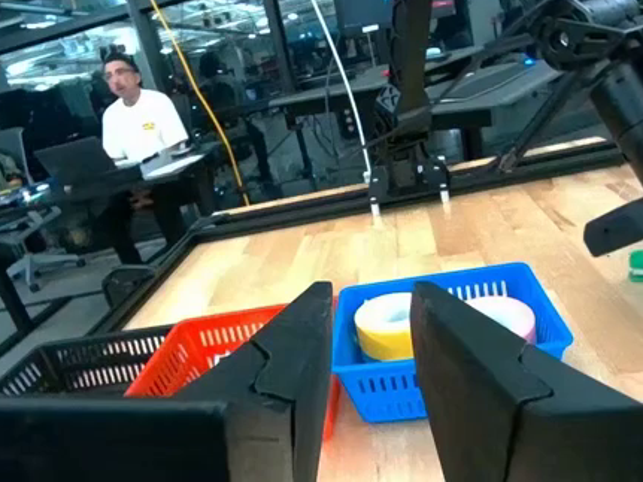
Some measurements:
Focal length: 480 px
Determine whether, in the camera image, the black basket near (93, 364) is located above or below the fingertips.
below
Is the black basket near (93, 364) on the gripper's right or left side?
left
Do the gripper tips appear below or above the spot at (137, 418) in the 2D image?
above
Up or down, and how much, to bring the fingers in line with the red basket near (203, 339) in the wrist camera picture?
19.3cm down
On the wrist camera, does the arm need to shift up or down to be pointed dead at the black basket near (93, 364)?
down
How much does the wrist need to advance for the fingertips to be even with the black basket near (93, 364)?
around 28.2cm
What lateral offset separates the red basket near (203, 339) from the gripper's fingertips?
12.0cm to the left
